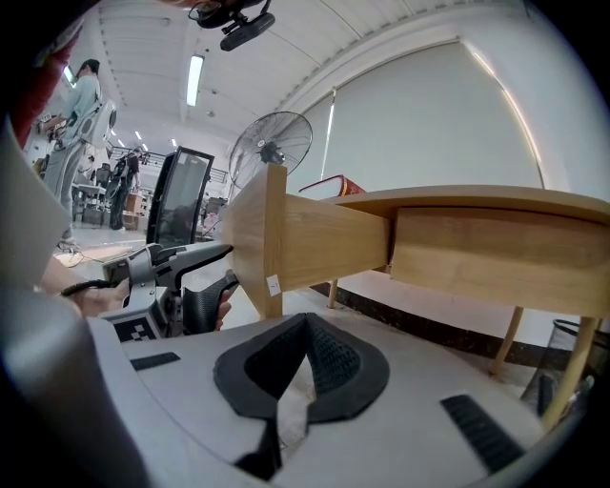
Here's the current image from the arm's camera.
From this vantage point, how far off is the surface at (309, 259)?
(A) 12.6 cm
(B) 24.1 cm
(C) 6.5 cm

(A)

Quick one: depth of the surface at (434, 224)?
(A) 25.3 cm
(B) 16.3 cm

(B)

Between the surface at (416, 228) and the surface at (413, 179), how far is it?
(A) 87.1 cm
(B) 56.4 cm
(C) 134.4 cm
(D) 36.6 cm

(A)

Which sits further from the lens, the surface at (416, 228) or the surface at (340, 227)?
(A) the surface at (340, 227)
(B) the surface at (416, 228)

(B)

Ranking the surface at (413, 179) and the surface at (315, 111) by distance from the camera, which comes out farther?
(A) the surface at (413, 179)
(B) the surface at (315, 111)

(B)

Between the surface at (340, 227) and the surface at (434, 224), how far is it?
(A) 3.2 cm
(B) 6.8 cm
(C) 14.4 cm

(C)

